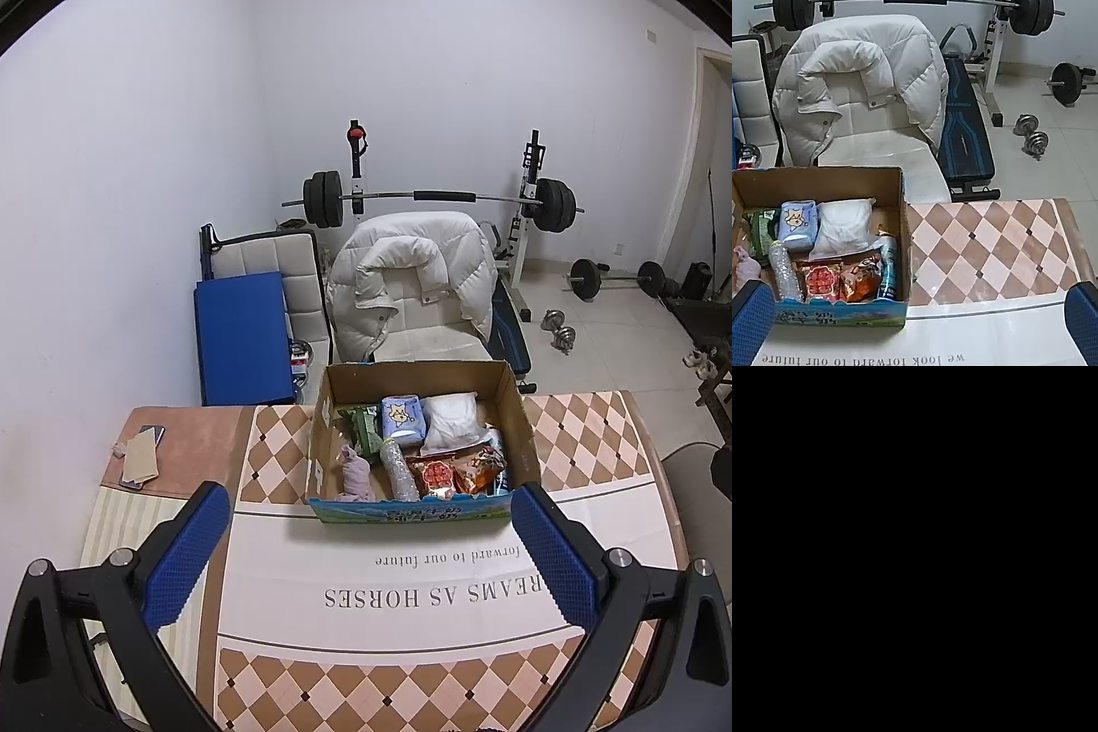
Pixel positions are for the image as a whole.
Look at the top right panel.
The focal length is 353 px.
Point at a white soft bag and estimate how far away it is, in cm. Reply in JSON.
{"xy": [845, 219], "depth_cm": 59.1}
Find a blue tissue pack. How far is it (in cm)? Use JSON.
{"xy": [797, 219], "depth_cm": 61.2}
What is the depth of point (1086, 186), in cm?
173.6
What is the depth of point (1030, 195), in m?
1.67
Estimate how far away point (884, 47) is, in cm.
107.5
